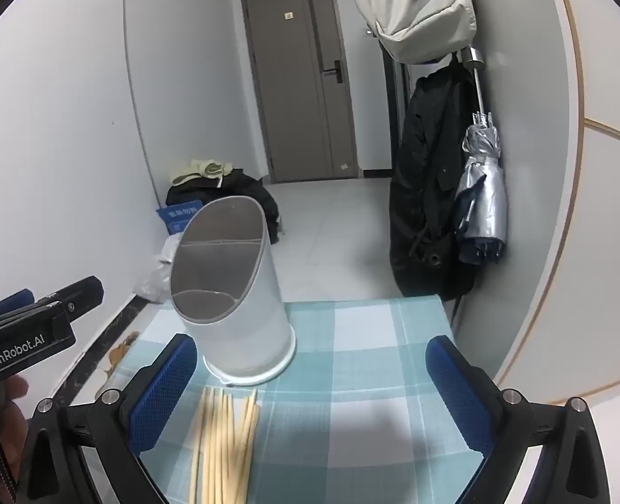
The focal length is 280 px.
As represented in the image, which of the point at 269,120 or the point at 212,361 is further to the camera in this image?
the point at 269,120

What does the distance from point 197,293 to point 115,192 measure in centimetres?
108.2

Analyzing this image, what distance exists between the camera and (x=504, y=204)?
1.049 feet

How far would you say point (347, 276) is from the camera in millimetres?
1152

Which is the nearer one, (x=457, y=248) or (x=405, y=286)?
(x=457, y=248)

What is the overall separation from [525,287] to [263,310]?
33.0 centimetres

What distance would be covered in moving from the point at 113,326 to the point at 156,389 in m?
1.20

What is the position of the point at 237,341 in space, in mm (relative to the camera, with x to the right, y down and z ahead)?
(-67, 83, 240)

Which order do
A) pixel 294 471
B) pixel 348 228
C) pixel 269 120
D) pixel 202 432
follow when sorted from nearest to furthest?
1. pixel 294 471
2. pixel 202 432
3. pixel 348 228
4. pixel 269 120

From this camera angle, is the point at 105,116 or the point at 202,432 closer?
the point at 202,432

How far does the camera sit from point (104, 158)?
0.89m

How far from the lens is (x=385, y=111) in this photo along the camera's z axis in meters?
2.06

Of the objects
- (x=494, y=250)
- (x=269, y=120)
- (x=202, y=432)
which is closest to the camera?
(x=202, y=432)

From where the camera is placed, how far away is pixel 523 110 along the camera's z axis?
23.4 cm

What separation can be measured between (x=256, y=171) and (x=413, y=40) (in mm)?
2335

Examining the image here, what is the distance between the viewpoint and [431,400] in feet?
0.73

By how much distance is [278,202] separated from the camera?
2.11 m

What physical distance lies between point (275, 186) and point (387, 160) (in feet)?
3.44

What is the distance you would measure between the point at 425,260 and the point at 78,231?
3.789 ft

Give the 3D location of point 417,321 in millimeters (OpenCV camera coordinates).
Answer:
(135, 87, 320)

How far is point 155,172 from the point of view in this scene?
122.8 centimetres

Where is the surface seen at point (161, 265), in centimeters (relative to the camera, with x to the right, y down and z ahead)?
(-75.4, 6.7, 125.5)

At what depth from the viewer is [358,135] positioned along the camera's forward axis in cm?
224.4
